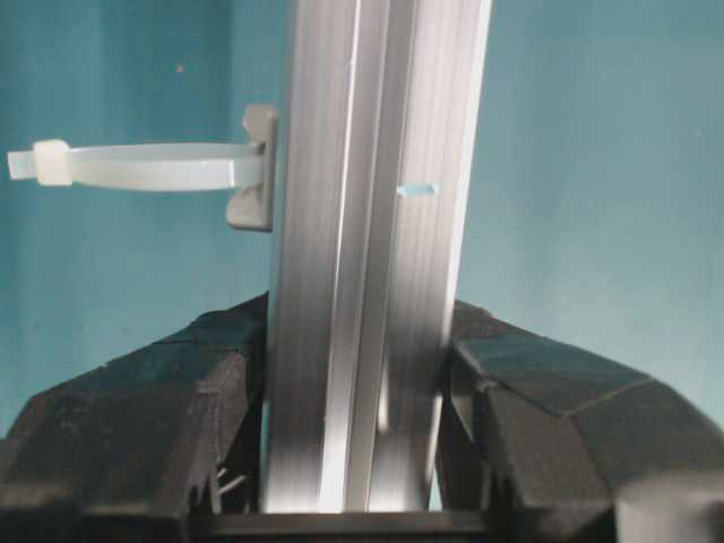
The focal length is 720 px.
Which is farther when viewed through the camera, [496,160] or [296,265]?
[496,160]

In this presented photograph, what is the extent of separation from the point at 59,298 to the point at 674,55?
0.29m

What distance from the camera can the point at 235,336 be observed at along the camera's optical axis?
11.4 cm

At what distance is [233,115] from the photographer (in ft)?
1.04

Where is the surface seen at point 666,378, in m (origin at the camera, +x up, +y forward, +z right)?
(-0.053, 0.343, 0.152)

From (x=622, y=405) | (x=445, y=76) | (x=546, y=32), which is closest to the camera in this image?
(x=622, y=405)

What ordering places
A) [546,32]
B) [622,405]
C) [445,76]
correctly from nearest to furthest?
[622,405] < [445,76] < [546,32]

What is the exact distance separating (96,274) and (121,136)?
6.4 cm

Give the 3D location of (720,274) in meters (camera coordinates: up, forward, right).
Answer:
(-0.004, 0.332, 0.172)

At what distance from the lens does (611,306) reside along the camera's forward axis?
336 millimetres

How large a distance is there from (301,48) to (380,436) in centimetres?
6.5

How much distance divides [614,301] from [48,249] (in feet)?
0.86

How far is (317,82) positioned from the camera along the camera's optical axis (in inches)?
4.41

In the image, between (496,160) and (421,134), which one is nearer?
(421,134)

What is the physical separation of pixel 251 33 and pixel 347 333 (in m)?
0.22

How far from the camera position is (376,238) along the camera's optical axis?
0.386ft

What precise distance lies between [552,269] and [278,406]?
0.24m

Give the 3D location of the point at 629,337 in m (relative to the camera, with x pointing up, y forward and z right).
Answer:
(-0.033, 0.339, 0.132)

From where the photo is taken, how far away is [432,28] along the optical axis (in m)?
0.11

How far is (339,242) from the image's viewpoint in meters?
0.12

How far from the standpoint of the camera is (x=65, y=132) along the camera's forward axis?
31.6cm

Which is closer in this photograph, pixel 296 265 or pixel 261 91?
pixel 296 265

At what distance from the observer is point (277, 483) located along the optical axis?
12.3 centimetres
